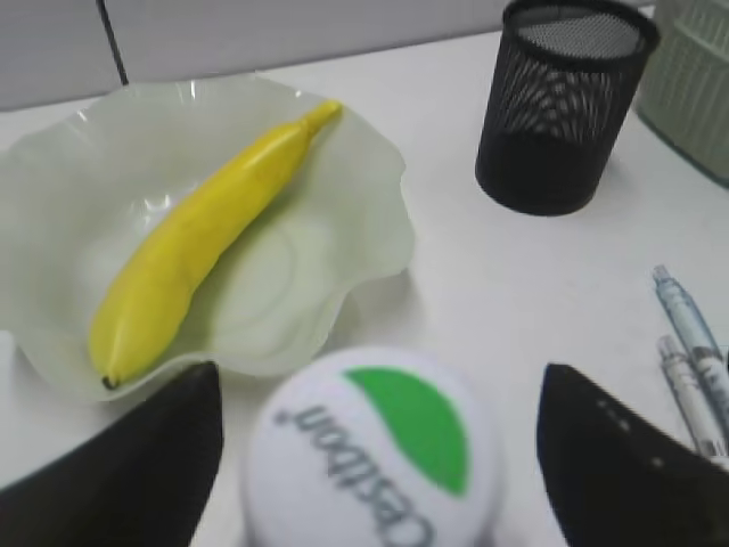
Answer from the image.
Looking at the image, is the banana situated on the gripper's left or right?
left
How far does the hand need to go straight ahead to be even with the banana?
about 0.150 meters
